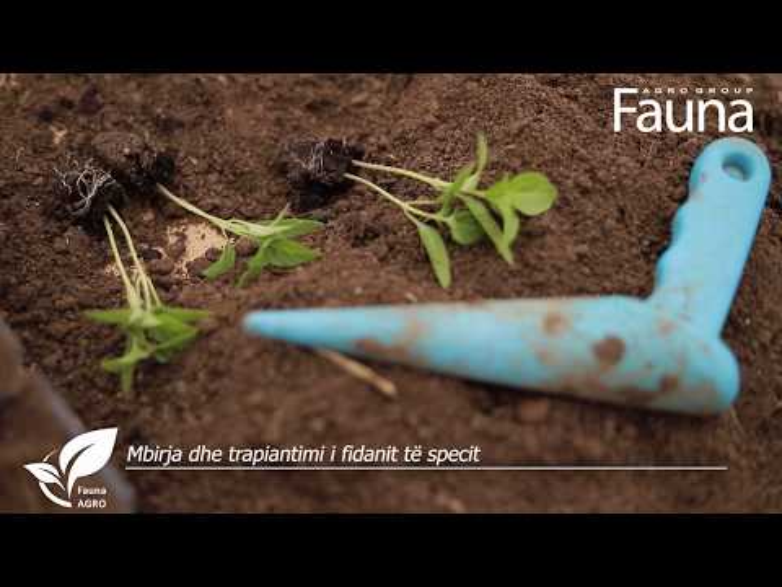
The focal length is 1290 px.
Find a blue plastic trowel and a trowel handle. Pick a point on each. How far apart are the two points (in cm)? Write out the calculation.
Blue plastic trowel: pixel (587, 330), depth ≈ 61.1 cm
Trowel handle: pixel (712, 233), depth ≈ 65.8 cm
Difference across the image ≈ 8.5 cm
Depth difference = 65.8 - 61.1 = 4.7 cm
Distance = √(difference across the image² + depth difference²) = √(8.5² + 4.7²) = 9.7 cm
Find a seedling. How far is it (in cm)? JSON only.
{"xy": [468, 207], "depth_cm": 66.5}
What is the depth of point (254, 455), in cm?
60.7
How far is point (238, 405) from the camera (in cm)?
61.5
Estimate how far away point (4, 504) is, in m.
0.604
